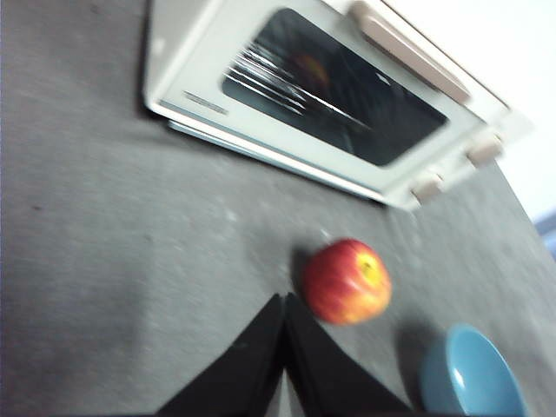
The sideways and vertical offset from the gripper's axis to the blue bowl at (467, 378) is 199 mm to the right and 254 mm down.
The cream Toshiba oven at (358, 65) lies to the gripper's right.
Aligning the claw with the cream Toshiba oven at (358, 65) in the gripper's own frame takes 60 mm to the right and 68 mm up.
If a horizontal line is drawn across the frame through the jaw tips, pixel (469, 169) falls above it.
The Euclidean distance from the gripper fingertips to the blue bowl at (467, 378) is 400 mm.
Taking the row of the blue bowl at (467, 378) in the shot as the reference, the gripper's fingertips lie above it.
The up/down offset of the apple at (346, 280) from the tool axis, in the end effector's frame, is 100 mm down.
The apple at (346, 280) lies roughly 214 mm from the fingertips.
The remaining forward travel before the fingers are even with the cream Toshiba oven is 244 mm.
